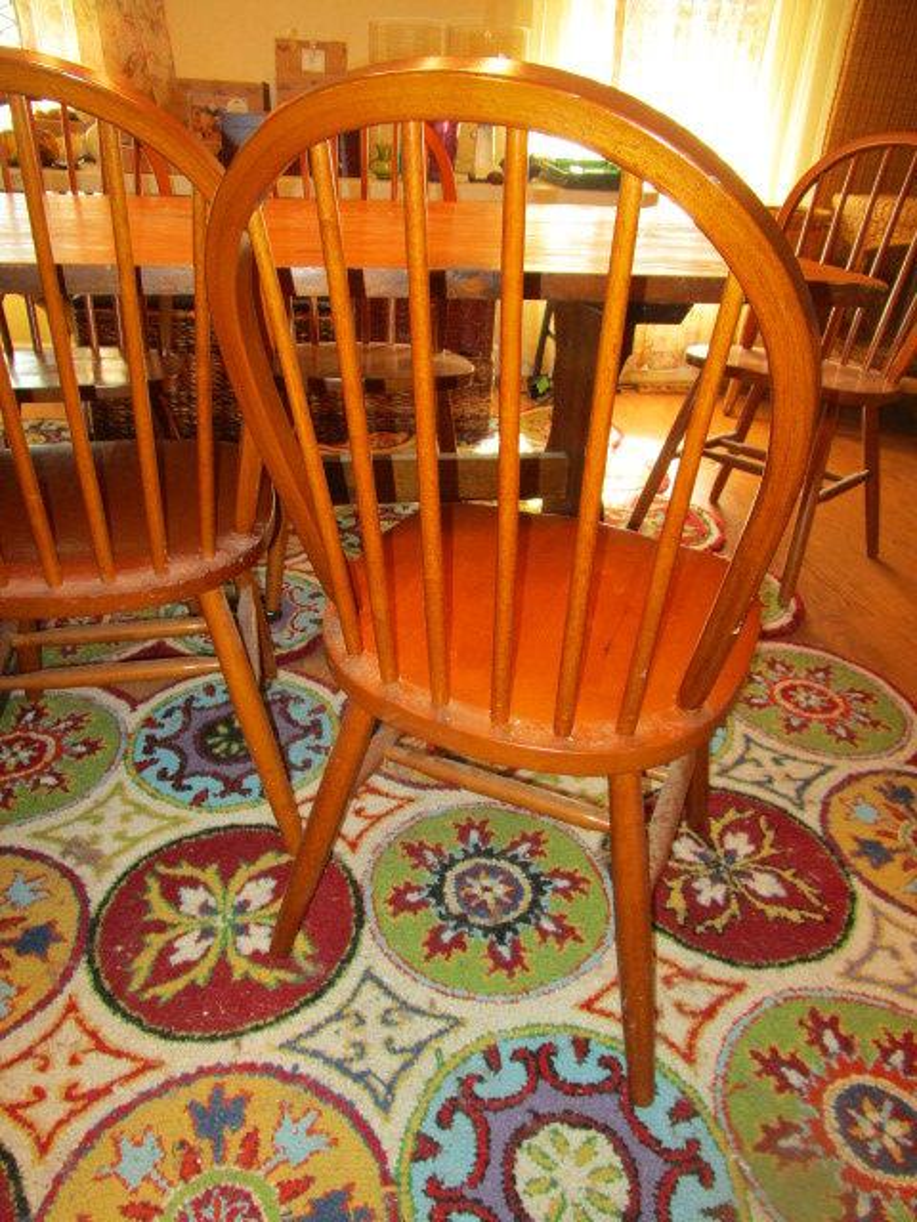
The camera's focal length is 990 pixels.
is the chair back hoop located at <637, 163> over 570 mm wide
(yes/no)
no

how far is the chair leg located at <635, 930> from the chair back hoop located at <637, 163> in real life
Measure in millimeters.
716

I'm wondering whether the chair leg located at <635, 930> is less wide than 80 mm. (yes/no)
yes

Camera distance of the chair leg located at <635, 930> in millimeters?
1003

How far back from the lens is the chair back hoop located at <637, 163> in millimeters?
662

